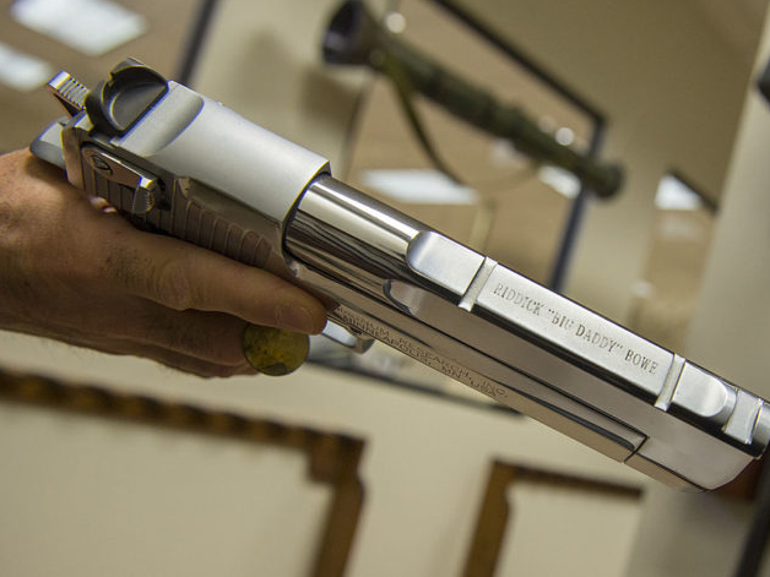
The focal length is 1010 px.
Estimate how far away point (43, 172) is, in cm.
38.4
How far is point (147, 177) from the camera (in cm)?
33.0
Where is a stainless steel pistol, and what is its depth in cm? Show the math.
Position in the image: (400, 275)
Edges: (50, 85), (749, 458)
Span in pixels = sqrt((749 - 50)**2 + (458 - 85)**2) = 792 px
Actual span ~ 25.0 cm
Distance = focal length * actual span / span in pixels = 1010 * 25.0 / 792 = 31.9 cm
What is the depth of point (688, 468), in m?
0.31
